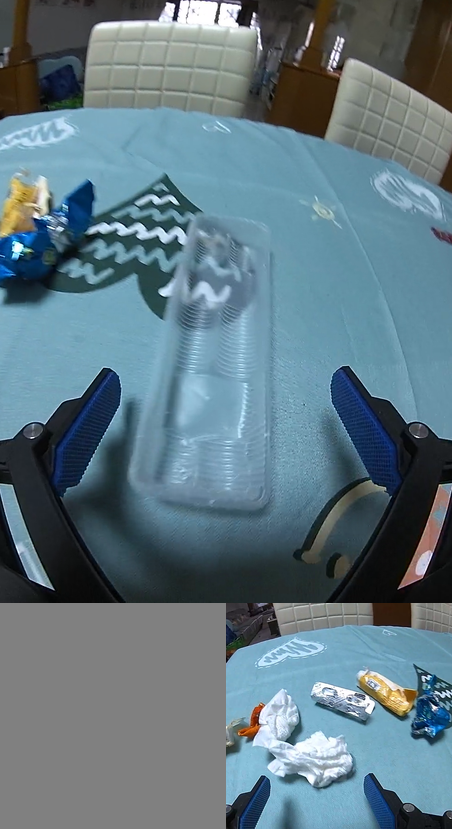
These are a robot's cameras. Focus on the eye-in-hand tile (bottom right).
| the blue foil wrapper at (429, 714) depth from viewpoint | 15.5 cm |
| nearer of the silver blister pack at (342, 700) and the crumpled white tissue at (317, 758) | the crumpled white tissue |
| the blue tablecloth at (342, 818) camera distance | 12.8 cm |
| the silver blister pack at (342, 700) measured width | 2.7 cm |
